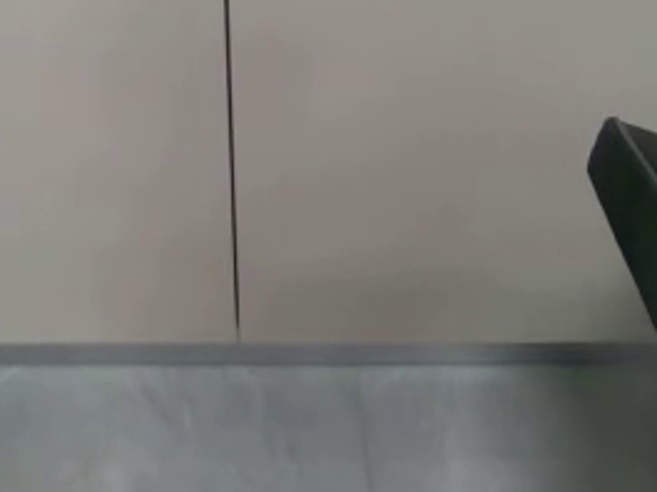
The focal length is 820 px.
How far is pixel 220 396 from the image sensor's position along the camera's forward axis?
766mm

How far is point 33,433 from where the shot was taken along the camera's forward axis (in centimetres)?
73.0

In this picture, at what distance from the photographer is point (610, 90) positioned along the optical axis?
52.7cm

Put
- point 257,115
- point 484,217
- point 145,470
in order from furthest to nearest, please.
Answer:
point 145,470, point 484,217, point 257,115

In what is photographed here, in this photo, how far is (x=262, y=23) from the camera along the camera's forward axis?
46.0 centimetres

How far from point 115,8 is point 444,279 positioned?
0.339m

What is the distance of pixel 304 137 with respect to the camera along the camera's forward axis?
0.528 m

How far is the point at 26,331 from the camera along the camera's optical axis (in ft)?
2.153

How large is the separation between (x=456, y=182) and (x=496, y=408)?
295mm

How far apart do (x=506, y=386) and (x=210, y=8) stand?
0.499 meters

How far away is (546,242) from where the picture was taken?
2.074 feet

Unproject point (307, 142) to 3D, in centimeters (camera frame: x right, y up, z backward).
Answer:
(-1.5, 6.9, -53.2)

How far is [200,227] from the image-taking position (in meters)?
0.582

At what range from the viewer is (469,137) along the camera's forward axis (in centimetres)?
54.4

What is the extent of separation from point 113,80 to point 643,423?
1.929 feet

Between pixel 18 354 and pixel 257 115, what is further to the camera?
pixel 18 354

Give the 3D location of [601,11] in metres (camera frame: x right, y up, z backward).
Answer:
(0.157, 0.138, -0.481)

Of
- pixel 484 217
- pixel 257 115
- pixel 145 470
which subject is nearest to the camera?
pixel 257 115

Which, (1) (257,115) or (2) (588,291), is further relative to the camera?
(2) (588,291)

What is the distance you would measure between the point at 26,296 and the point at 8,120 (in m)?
0.180

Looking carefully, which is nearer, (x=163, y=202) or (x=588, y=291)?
(x=163, y=202)

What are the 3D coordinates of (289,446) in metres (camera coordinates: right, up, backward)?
(-0.038, -0.181, -0.747)

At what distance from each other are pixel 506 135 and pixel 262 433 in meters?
0.366
